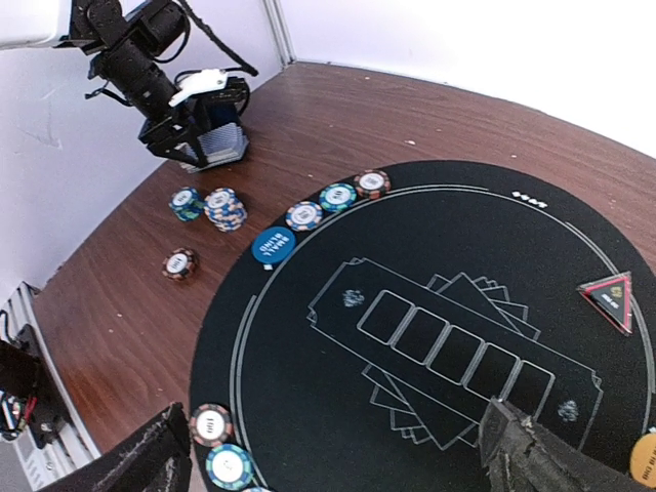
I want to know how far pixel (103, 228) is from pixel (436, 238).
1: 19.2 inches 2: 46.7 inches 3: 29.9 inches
1

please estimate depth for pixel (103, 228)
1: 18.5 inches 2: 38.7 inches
1

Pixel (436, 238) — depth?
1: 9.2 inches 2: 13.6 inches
2

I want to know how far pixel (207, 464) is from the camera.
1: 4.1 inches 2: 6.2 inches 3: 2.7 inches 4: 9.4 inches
4

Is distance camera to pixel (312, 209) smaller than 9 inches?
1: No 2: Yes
1

